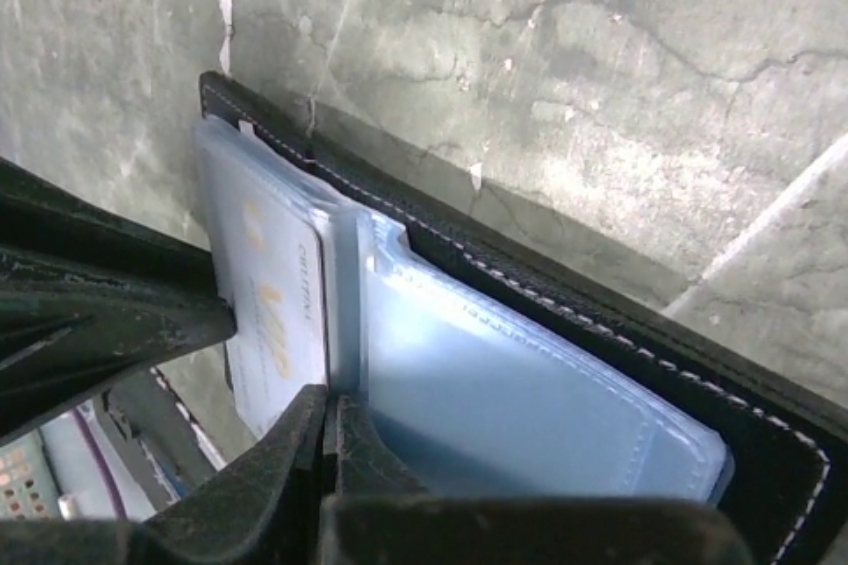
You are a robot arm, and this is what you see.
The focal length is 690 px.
Relative to the end effector, the card holder at 803,453 falls on the right.
